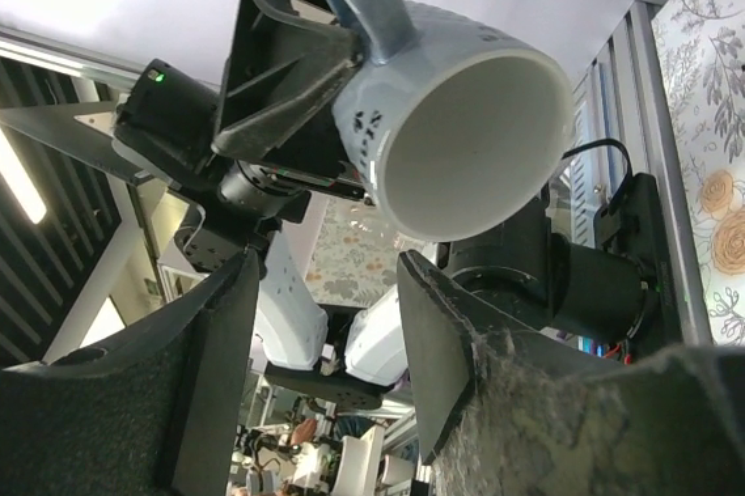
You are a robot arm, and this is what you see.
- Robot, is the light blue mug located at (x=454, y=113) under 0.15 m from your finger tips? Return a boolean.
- true
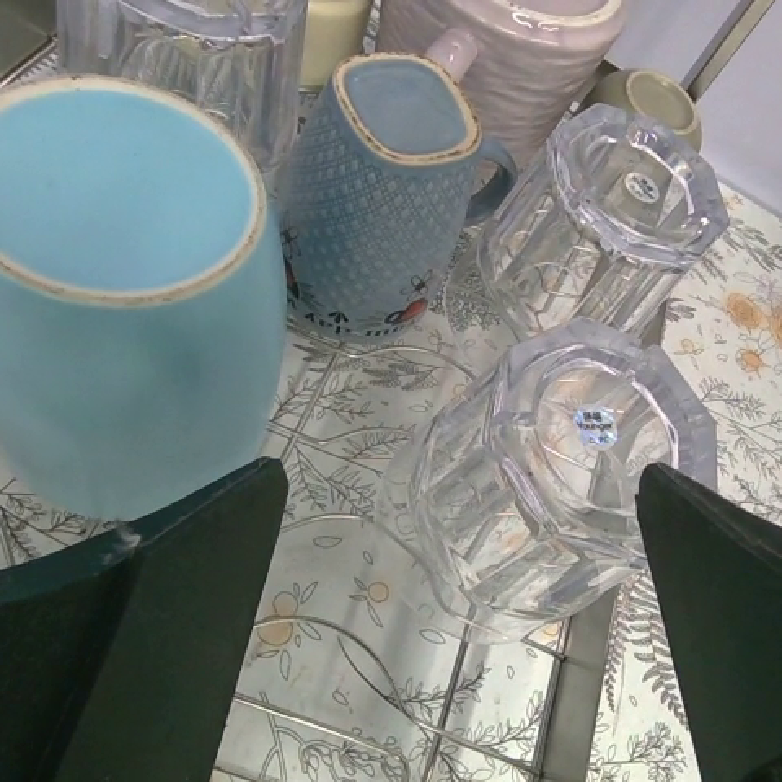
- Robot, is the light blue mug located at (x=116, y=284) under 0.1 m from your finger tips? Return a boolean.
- true
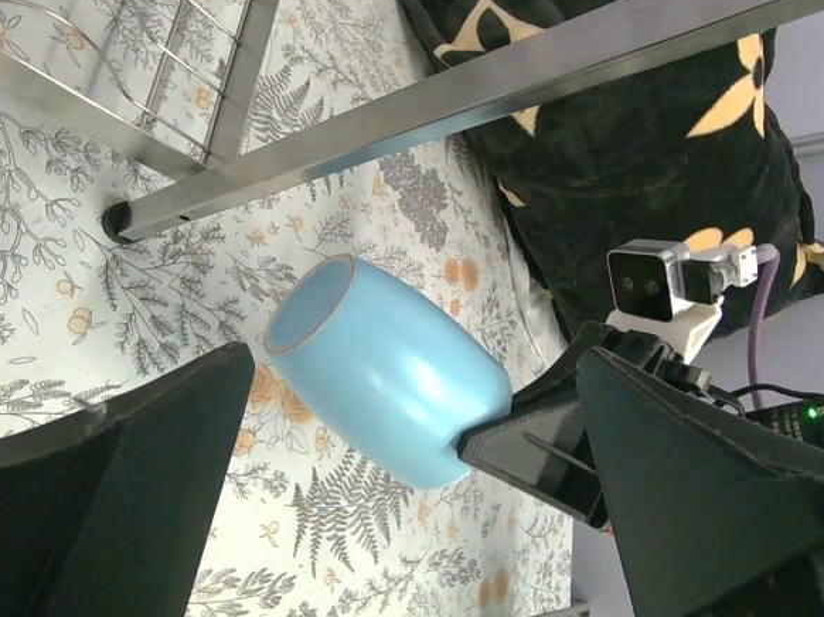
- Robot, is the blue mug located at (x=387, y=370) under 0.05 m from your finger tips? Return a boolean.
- false
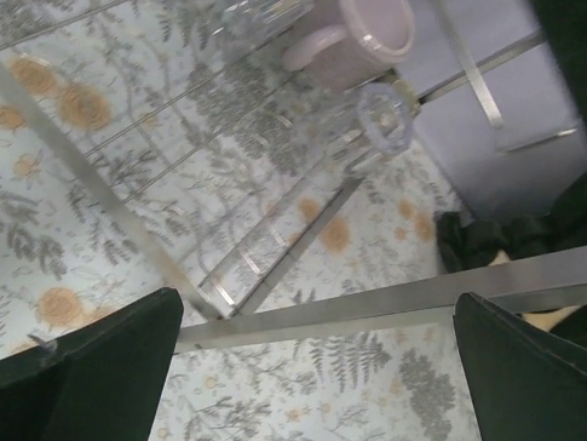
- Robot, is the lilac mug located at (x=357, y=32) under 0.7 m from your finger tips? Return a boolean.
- true
